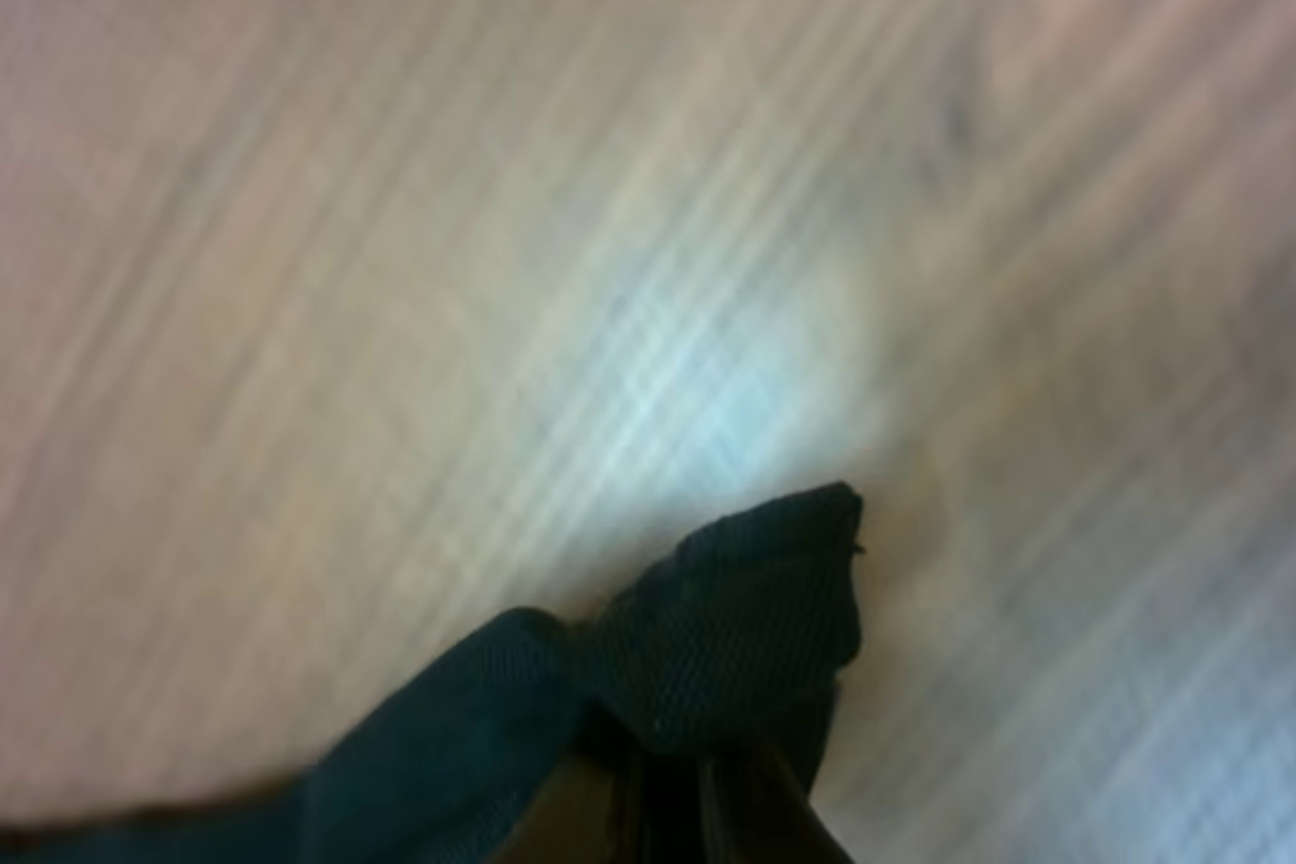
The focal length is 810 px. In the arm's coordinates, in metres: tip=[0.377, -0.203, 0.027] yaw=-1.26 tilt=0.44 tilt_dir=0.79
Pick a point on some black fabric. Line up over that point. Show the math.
Black fabric: at (458, 780)
Where the gripper would land: (712, 625)
Offset right in the picture ≈ -0.043 m
Offset up in the picture ≈ -0.029 m
Picture right, in the arm's axes = (cos(yaw), sin(yaw)) = (cos(-1.26), sin(-1.26)) = (0.306, -0.952)
Picture up, in the arm's axes = (-sin(yaw), cos(yaw)) = (0.952, 0.306)
Move = offset right × picture right + offset up × picture up = -0.043 × (0.306, -0.952) + (-0.029) × (0.952, 0.306) = (-0.041, 0.032) m
New position = tip + move = (0.377, -0.203) + (-0.041, 0.032) = (0.336, -0.171) m
Distance to move = √((-0.041)² + 0.032²) = 0.052 m
Lined up already (within 0.02 m)? 0.052 ≥ 0.02, so no
